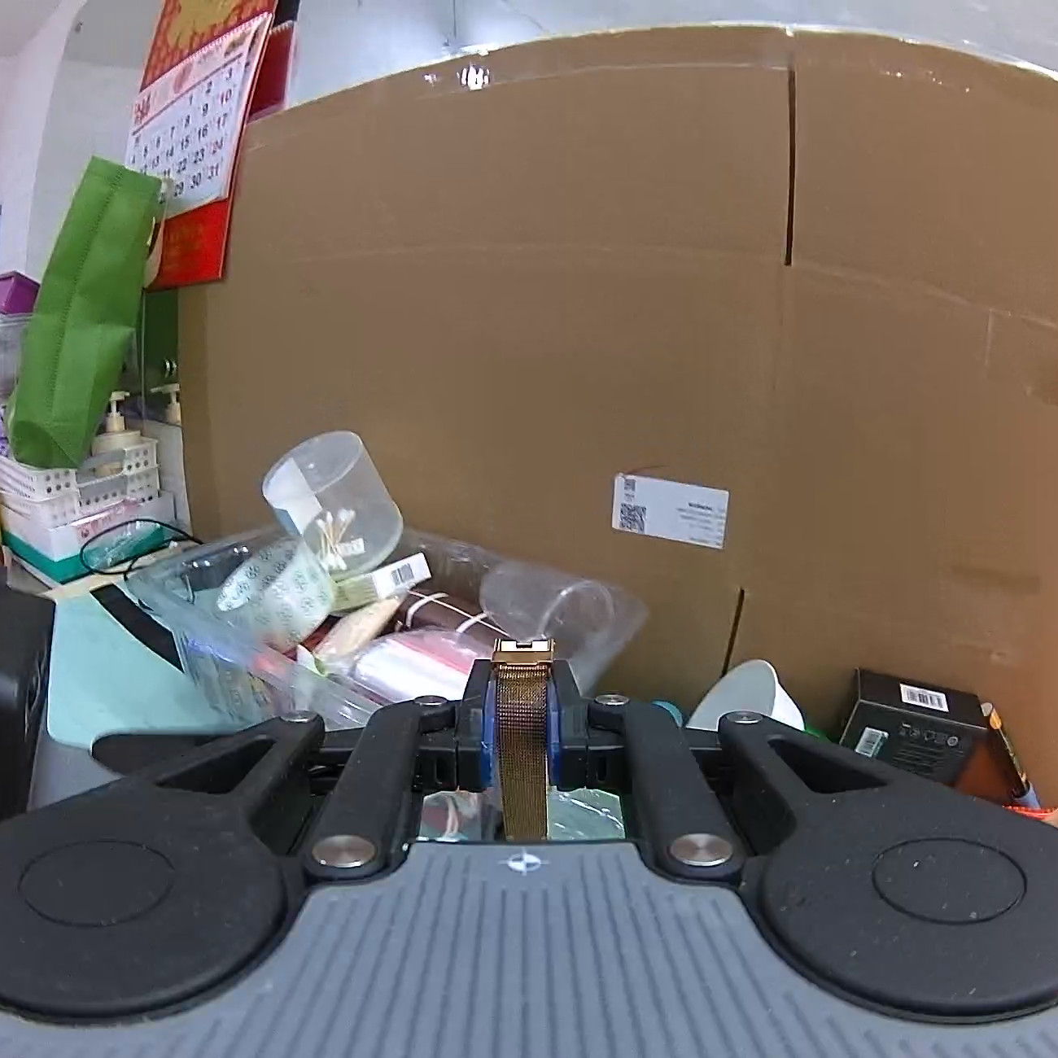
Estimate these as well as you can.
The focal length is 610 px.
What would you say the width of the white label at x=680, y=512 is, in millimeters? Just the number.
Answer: 39
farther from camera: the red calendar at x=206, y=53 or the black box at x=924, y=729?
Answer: red calendar
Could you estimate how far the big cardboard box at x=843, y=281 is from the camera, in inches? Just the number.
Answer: 11.8
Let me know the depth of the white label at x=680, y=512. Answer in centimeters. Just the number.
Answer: 39.2
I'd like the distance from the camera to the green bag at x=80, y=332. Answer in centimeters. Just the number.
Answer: 52.5
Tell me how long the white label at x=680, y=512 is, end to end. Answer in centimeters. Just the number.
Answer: 7.8
